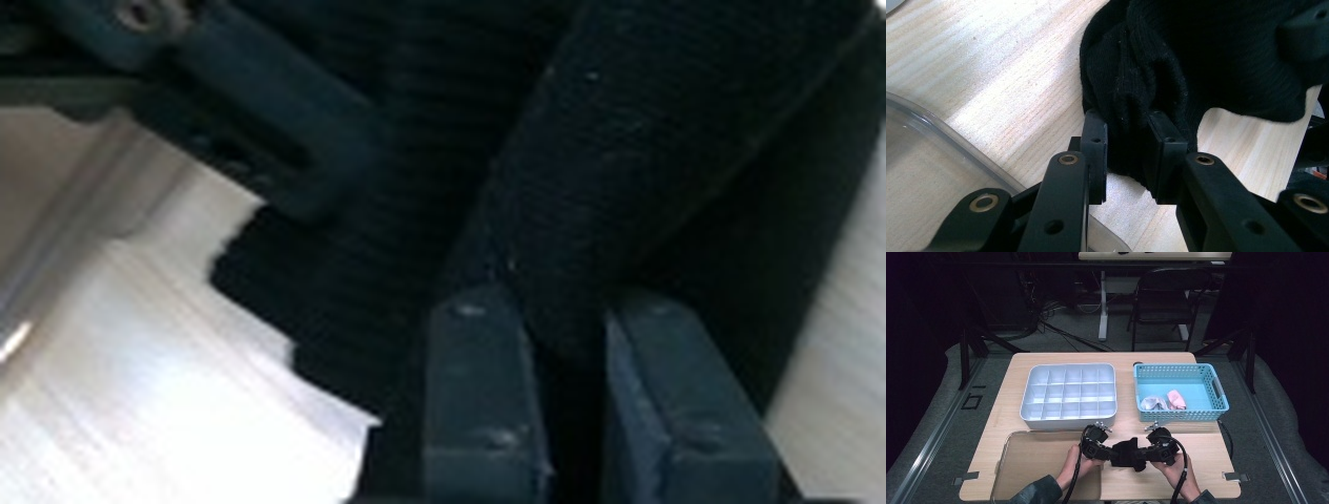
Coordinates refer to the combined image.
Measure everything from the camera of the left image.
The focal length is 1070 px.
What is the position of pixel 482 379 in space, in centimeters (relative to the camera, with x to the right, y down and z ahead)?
(0.3, 1.0, 8.5)

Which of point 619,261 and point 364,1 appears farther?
point 364,1

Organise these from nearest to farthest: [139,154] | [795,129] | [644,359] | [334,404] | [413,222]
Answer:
[644,359], [795,129], [413,222], [334,404], [139,154]

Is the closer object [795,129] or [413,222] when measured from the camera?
[795,129]

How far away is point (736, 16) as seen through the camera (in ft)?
0.317

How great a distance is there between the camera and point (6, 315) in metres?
0.201

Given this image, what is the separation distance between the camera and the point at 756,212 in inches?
4.33

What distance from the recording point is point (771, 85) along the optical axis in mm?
97

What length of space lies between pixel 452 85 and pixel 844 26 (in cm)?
5.4

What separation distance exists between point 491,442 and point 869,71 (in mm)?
68

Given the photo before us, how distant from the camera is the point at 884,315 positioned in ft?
0.492

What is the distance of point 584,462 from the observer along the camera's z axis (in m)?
0.093

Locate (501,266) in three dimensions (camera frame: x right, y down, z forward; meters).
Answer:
(0.006, 0.002, 0.104)

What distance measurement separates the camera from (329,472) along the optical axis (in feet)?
0.563

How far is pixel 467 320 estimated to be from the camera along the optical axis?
9.6cm

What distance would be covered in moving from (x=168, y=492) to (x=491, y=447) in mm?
120

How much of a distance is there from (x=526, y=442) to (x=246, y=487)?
0.110 metres
